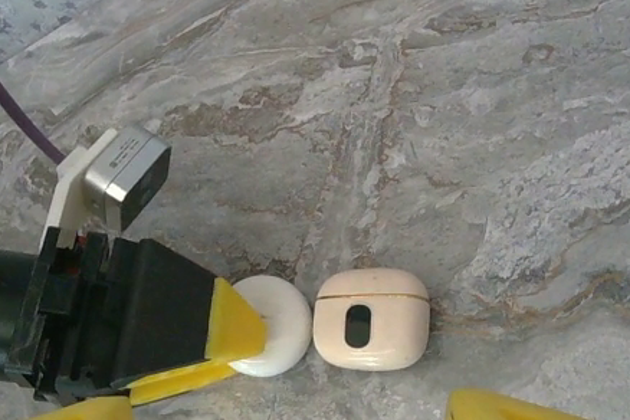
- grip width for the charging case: 0.050 m
